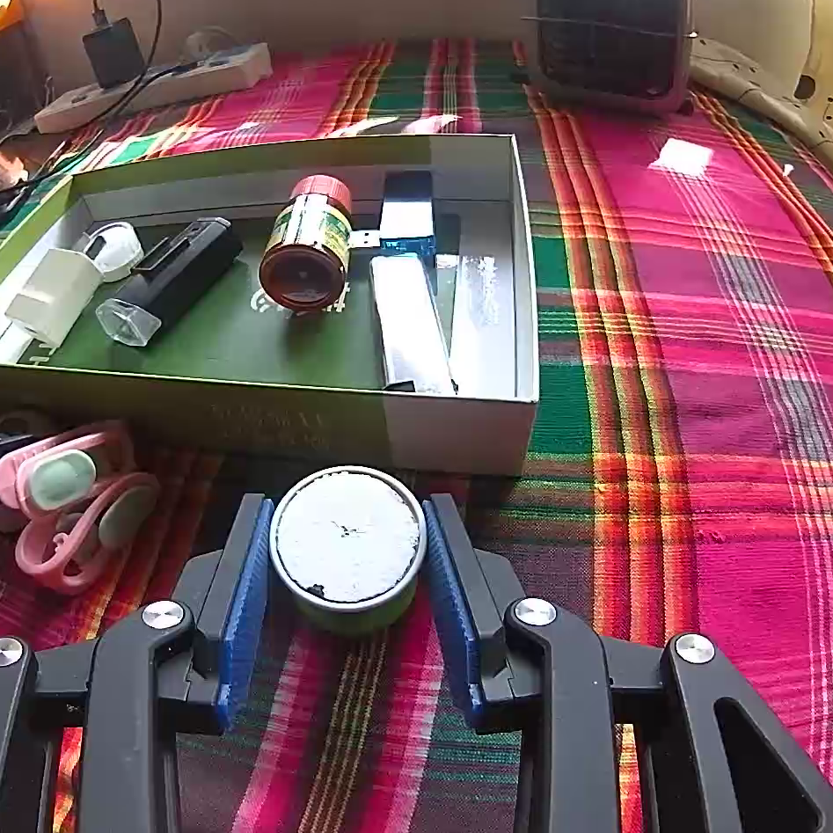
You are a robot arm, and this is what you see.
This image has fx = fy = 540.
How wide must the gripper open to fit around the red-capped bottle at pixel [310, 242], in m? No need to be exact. Probably around 0.03 m.
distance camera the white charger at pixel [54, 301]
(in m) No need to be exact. About 0.21 m from the camera.
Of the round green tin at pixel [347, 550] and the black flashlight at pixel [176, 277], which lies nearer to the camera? The round green tin.
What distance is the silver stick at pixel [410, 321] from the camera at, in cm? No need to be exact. Maybe 18 cm.
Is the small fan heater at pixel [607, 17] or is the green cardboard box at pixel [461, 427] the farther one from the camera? I think the small fan heater.
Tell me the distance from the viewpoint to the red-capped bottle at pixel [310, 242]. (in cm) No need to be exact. Looks like 19 cm.
